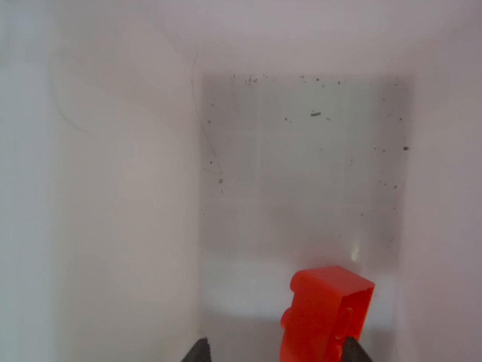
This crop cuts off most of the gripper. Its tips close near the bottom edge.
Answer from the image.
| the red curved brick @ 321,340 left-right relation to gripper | Right |
